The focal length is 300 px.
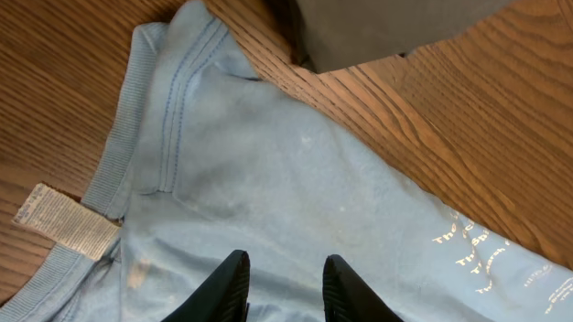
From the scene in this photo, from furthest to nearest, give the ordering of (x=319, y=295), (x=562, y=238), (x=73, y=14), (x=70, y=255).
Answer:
(x=562, y=238) → (x=319, y=295) → (x=70, y=255) → (x=73, y=14)

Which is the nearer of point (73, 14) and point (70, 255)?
point (73, 14)

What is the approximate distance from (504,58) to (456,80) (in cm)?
4.2

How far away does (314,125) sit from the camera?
0.19 metres

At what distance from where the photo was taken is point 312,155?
0.19m

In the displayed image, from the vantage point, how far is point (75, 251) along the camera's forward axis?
0.17 m

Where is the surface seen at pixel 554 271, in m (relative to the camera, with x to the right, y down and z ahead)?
(0.275, 0.113, 0.301)

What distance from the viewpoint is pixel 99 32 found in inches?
5.77

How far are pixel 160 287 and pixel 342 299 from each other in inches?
6.27

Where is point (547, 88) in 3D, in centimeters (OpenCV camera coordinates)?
(20.5, -5.7, 22.9)

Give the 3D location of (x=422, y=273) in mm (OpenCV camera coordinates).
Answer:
(117, 97, 254)

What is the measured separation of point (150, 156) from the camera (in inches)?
6.70

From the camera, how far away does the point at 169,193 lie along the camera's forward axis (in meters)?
0.18

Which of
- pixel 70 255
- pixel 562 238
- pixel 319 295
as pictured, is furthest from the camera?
pixel 562 238

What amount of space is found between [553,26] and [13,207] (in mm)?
367

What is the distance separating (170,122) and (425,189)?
188 mm

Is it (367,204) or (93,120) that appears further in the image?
(367,204)

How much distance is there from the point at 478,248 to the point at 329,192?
0.537 feet

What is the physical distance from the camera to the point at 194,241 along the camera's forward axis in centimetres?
18.9

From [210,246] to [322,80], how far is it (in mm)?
127

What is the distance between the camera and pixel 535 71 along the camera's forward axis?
222 millimetres

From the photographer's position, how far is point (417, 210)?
23.1cm

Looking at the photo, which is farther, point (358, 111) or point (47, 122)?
point (358, 111)
